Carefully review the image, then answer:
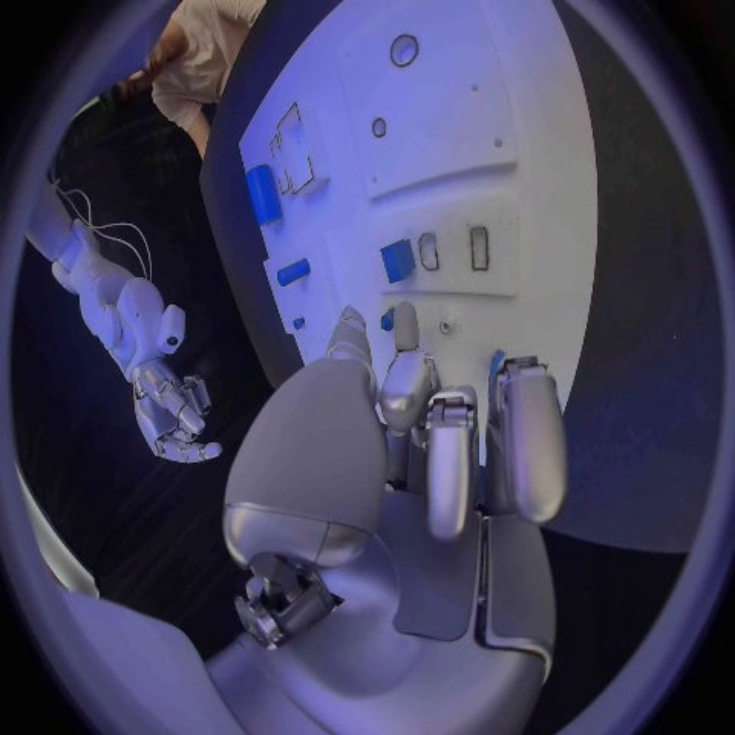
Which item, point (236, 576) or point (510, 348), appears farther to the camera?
point (236, 576)

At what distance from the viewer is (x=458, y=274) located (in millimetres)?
133

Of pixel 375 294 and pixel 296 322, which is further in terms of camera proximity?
pixel 296 322

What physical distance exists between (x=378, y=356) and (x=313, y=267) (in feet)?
0.34

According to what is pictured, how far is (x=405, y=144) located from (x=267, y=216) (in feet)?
0.55

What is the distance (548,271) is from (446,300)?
0.257 ft

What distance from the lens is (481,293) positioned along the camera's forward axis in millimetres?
130

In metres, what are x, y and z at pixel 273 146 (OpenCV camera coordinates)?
(-0.103, -0.190, 0.161)

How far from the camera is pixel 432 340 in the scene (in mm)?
180

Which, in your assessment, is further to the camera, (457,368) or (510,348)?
(457,368)

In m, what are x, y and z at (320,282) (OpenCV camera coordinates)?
(-0.053, -0.074, 0.215)

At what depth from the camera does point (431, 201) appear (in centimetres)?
12.5

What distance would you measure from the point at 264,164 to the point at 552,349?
1.038 ft

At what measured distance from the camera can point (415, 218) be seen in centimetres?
13.4

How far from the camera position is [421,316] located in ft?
0.57

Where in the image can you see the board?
(506, 107)

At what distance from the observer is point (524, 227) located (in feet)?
0.32

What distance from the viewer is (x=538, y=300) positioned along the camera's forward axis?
11.2 centimetres
